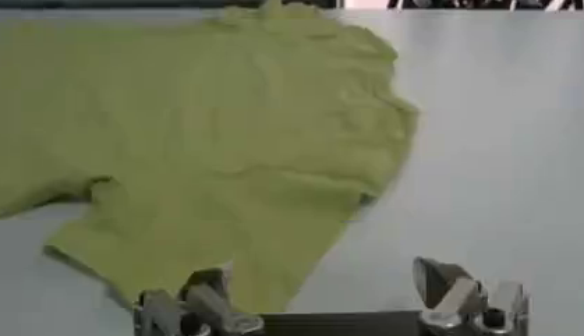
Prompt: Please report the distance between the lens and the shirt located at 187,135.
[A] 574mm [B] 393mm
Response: B

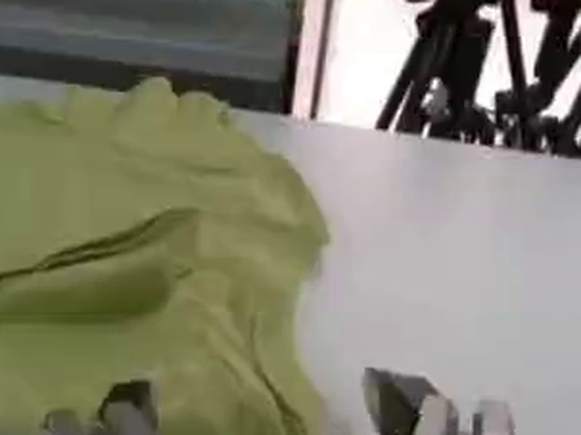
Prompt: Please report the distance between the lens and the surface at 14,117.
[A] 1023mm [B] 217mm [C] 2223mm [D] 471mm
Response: D

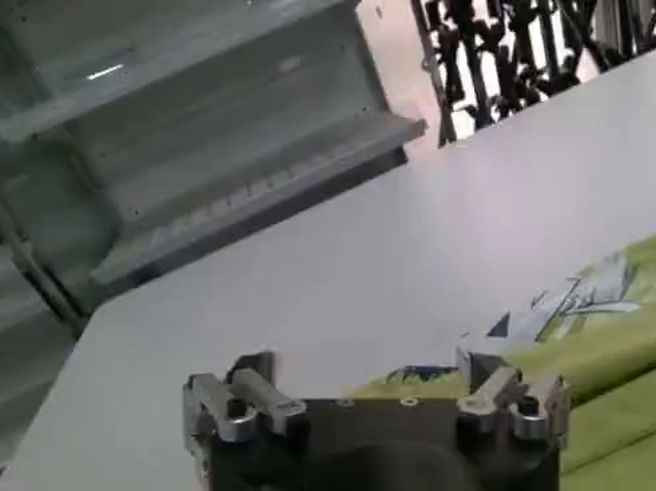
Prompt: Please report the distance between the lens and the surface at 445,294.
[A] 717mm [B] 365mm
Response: B

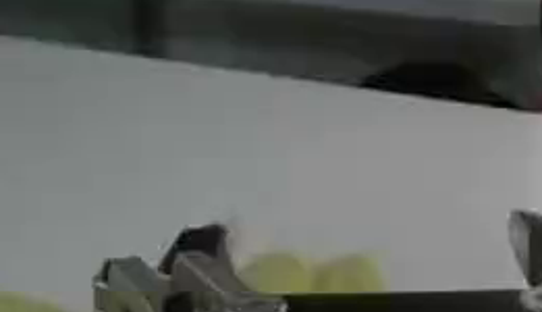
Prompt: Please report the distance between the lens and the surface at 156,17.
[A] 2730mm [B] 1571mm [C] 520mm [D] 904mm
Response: B

